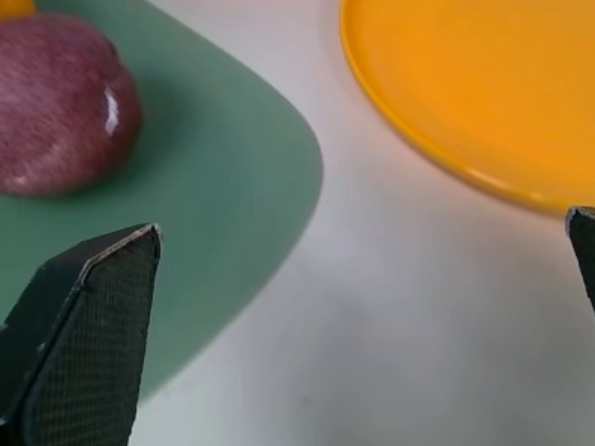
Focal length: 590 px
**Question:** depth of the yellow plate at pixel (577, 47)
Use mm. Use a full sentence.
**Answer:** From where the picture was taken, the yellow plate at pixel (577, 47) is about 264 mm away.

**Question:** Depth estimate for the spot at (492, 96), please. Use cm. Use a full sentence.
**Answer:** The camera sees the spot at (492, 96) at a depth of 24.5 cm.

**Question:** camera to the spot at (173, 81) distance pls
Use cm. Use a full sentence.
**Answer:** The distance between the lens and the spot at (173, 81) is 25.4 cm.

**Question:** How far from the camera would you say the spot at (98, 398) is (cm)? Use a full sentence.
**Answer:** The estimated depth of the spot at (98, 398) from the camera is 7.3 cm.

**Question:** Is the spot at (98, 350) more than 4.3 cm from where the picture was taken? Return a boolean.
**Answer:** true

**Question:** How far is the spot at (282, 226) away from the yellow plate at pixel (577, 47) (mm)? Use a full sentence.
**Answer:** A string stretched from the spot at (282, 226) to the yellow plate at pixel (577, 47) would measure 166 mm.

